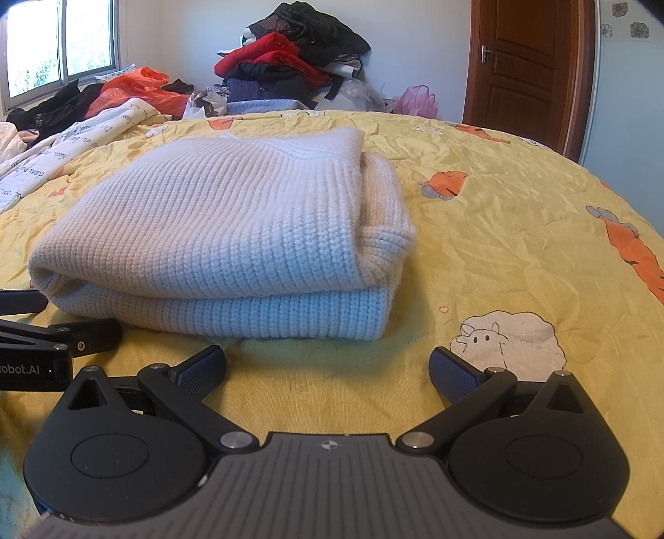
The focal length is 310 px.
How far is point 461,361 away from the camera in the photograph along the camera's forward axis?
10.9 cm

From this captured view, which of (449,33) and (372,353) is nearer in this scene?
(372,353)

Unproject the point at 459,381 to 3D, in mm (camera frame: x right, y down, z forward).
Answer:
(47, 38, 100)

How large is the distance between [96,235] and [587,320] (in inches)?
12.09

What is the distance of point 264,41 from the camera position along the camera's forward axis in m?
1.316

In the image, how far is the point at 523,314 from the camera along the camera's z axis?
162mm

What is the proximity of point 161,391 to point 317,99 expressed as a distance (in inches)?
75.19

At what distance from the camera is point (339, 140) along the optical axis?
0.197m

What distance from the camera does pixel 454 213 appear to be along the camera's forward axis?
0.260m

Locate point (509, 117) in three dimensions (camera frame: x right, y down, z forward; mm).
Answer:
(1350, -1195, 1784)

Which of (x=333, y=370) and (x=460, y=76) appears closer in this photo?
(x=333, y=370)

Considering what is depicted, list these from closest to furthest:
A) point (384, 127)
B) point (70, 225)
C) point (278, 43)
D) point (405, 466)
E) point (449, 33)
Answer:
point (405, 466)
point (70, 225)
point (384, 127)
point (278, 43)
point (449, 33)

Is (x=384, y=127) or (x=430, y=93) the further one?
(x=430, y=93)

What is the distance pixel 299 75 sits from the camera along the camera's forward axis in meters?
1.463

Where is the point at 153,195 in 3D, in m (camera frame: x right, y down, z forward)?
(-0.103, -0.049, 0.157)

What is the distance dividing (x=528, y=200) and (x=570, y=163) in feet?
1.141

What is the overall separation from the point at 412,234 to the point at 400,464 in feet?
0.312

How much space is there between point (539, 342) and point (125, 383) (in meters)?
0.195

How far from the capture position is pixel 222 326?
141mm

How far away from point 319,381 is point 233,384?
4.0cm

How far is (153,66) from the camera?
1.923 meters

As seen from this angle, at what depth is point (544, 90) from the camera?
1.560 m

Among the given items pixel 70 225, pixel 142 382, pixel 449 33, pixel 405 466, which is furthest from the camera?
pixel 449 33
